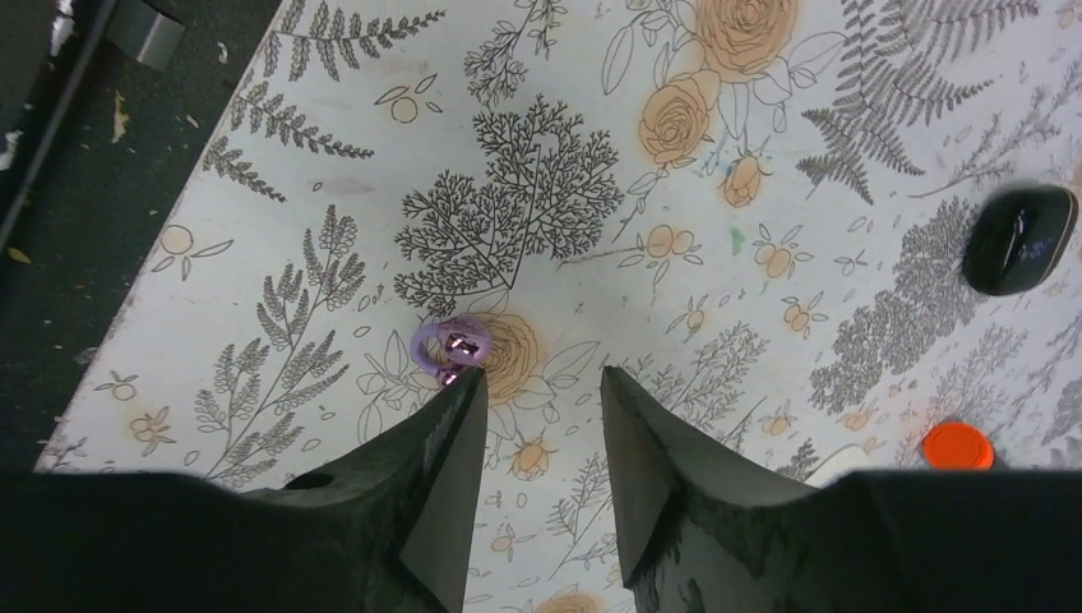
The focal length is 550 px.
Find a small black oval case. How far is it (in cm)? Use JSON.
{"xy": [1027, 217], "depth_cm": 24.8}
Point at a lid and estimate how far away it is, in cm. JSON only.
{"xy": [956, 446], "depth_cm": 32.1}
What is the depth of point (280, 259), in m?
0.165
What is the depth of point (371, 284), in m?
0.177
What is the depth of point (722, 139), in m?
0.198
